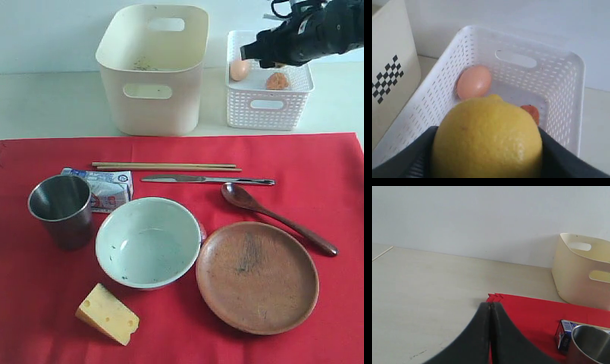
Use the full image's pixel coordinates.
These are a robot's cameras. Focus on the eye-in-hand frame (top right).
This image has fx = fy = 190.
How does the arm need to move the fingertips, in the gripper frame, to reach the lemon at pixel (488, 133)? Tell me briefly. Roughly 0.0 centimetres right, 2.6 centimetres up and 3.1 centimetres back.
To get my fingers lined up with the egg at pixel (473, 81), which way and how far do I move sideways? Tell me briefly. 1.3 centimetres left, more or less.
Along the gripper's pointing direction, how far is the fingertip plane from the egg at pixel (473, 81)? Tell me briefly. About 13.8 centimetres, forward only.
